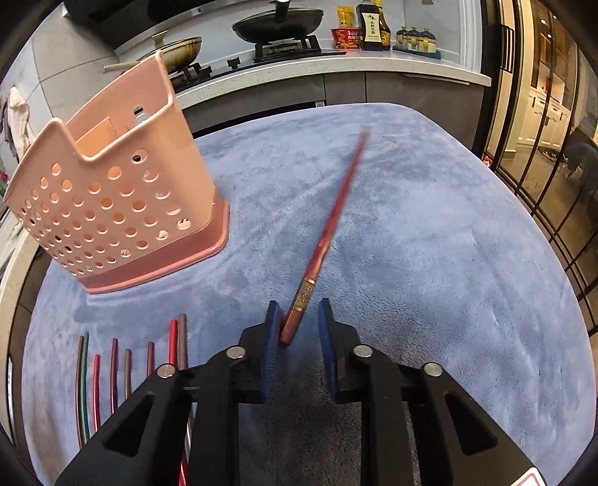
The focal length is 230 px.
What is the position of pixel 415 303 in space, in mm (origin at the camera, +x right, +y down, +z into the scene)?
(64, 29, 116)

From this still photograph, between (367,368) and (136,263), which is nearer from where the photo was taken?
(367,368)

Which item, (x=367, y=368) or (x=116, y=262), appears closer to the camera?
(x=367, y=368)

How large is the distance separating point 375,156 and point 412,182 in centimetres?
5.2

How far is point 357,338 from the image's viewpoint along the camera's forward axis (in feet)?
0.289

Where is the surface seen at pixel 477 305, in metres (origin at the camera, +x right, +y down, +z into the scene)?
(0.105, 0.032, 0.105)

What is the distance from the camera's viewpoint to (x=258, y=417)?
9.3cm

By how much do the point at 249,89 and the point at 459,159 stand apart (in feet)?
1.688

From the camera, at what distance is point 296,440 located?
0.273ft

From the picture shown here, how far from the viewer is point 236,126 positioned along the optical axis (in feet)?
1.055

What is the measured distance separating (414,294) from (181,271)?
0.161 meters

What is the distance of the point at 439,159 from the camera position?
0.639 feet

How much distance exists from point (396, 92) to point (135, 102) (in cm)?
68.5

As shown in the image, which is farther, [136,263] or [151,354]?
[136,263]

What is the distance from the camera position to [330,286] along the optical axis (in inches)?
5.20

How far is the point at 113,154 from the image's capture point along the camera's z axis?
84 millimetres

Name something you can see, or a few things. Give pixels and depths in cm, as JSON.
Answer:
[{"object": "dark red chopstick", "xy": [329, 232], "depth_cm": 15.6}, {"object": "blue cloth", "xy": [429, 243], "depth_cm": 13.8}, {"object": "pink holder", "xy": [111, 194], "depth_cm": 10.1}]

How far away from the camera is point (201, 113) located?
0.493 m
